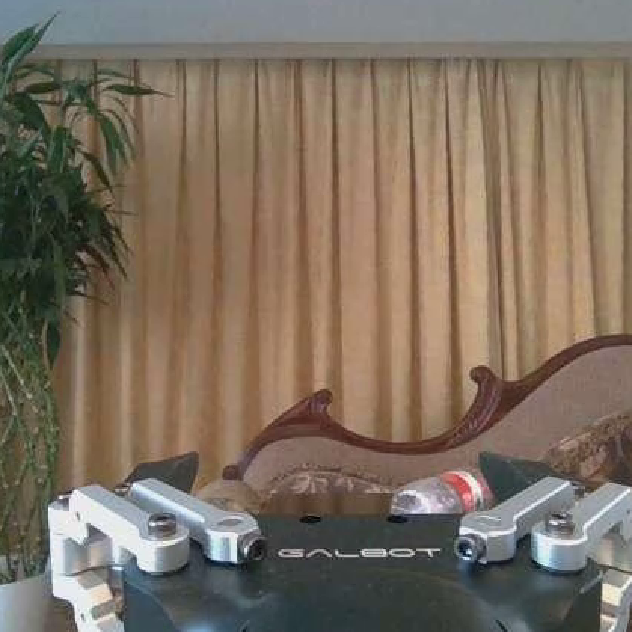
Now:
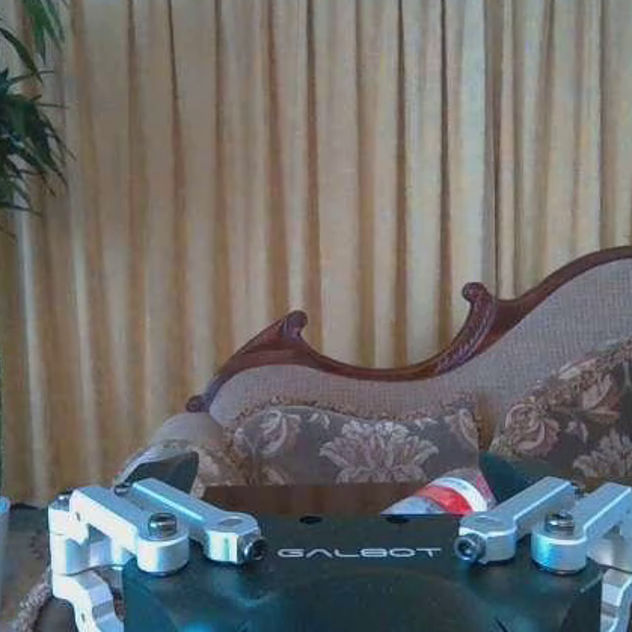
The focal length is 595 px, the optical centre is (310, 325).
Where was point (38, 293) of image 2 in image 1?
[88, 373]
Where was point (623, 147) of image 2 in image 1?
[611, 250]
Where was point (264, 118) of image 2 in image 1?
[295, 224]
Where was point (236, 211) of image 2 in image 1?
[267, 303]
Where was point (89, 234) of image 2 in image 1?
[137, 322]
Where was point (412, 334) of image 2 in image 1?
[426, 414]
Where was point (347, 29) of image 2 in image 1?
[367, 152]
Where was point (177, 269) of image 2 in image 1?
[213, 353]
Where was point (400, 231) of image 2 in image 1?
[414, 322]
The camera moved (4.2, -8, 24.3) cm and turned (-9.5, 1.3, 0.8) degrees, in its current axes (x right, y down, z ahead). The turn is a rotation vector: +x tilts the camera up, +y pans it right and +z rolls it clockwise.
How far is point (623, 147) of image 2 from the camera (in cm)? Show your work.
Same point in image 1: (611, 250)
Lens distortion: small
Corrected for the turn = (611, 250) rotated by (9.5, -1.3, -0.8) degrees = (603, 144)
Disparity in x = 603 - 623 = -20 px
Pixels from centre = 603 - 310 = 293 px
Depth = (focal length * move right - pixels from centre * move ahead) / disparity = (595 * 4.2 - 293 * 24.3) / (-20) = (2499 - 7119.9) / (-20) = -4620.9 / (-20) = 231.0 cm
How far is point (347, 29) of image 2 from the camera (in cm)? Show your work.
Same point in image 1: (367, 152)
Lens distortion: small
Corrected for the turn = (367, 152) rotated by (9.5, -1.3, -0.8) degrees = (353, 38)
Disparity in y = 38 - 29 = 9 px, too small to triangulate
Depth by eye ≈ 223.7 cm
